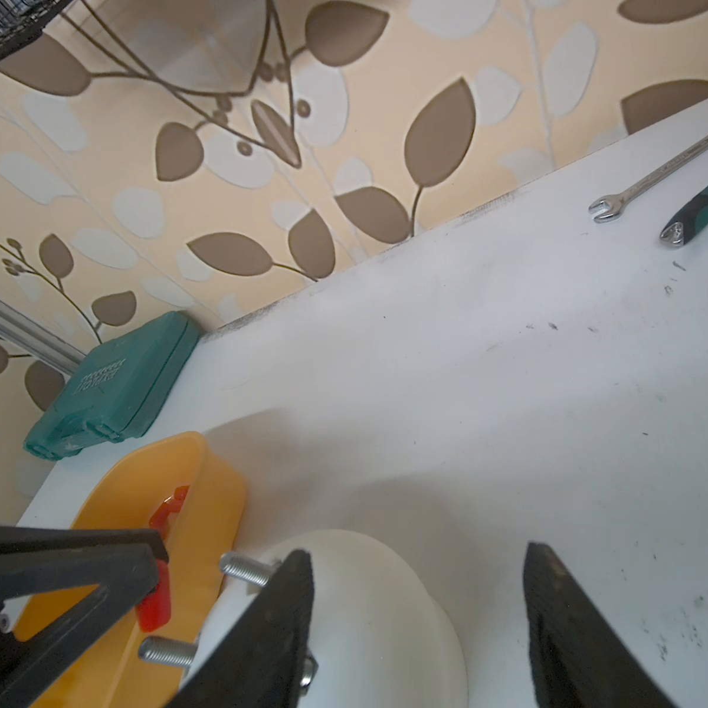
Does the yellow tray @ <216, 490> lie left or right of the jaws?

Left

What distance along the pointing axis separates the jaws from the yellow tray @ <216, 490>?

0.189 meters

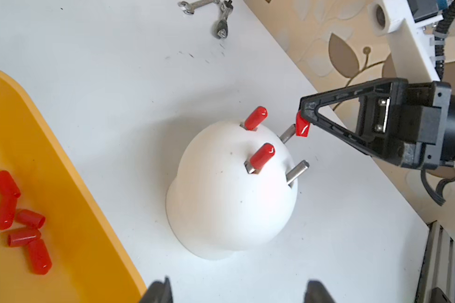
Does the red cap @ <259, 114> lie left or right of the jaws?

Right

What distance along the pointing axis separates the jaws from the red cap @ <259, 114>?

0.183 meters

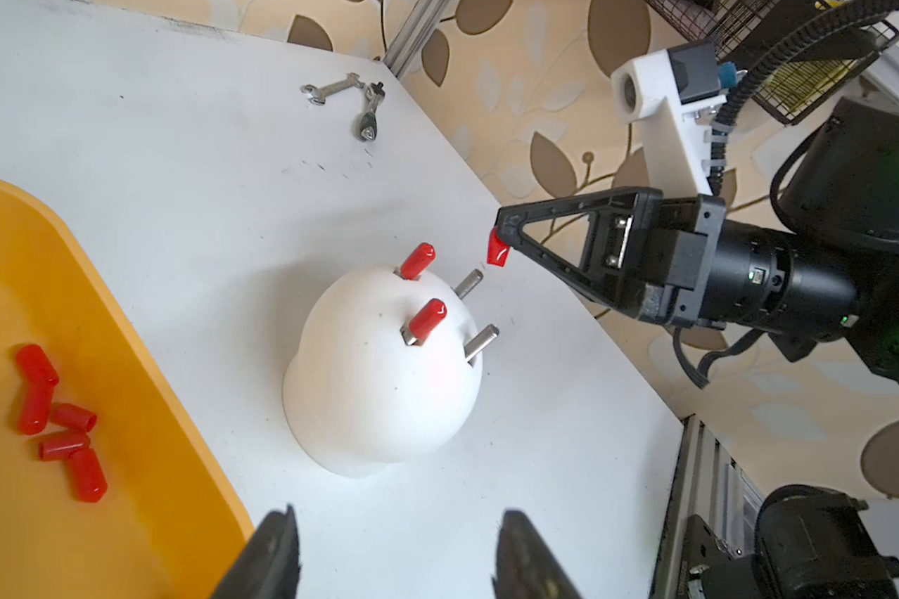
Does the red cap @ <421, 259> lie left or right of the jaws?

Right

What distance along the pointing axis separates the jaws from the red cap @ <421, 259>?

0.184 meters

